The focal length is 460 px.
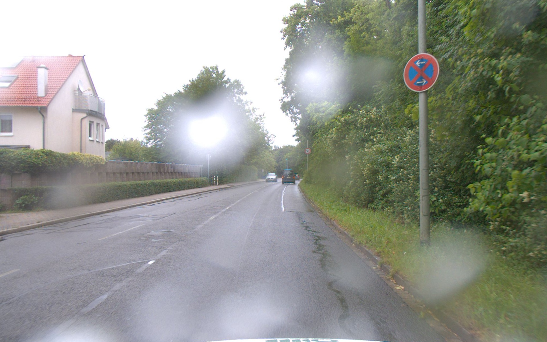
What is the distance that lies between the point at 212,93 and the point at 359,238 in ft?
153

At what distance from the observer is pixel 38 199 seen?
18067mm

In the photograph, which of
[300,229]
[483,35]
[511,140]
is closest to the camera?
[511,140]

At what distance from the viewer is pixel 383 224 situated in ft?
33.2

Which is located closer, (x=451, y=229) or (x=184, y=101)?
(x=451, y=229)

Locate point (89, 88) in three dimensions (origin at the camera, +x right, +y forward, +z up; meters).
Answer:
(-15.13, 36.82, 6.11)

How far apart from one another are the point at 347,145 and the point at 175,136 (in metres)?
42.3

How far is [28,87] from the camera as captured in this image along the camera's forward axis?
104ft

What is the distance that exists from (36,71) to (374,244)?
31804 millimetres

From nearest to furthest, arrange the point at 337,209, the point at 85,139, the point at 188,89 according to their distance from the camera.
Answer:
the point at 337,209 < the point at 85,139 < the point at 188,89

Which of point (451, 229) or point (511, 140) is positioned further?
point (451, 229)

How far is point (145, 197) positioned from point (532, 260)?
2422 cm

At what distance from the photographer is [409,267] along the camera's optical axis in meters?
6.48

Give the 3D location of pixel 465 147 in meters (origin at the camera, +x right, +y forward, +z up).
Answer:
(3.36, 8.25, 0.35)

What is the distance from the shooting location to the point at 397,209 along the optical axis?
11029mm

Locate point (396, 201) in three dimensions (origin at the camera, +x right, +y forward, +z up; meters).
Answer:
(3.27, 12.72, -0.89)

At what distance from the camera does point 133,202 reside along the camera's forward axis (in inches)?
886

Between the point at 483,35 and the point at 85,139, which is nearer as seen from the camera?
the point at 483,35

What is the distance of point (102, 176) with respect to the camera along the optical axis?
24.8 metres

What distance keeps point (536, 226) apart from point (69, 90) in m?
33.8

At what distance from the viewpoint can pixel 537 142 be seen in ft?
18.0

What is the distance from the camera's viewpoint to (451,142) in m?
8.10

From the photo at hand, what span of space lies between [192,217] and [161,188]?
701 inches
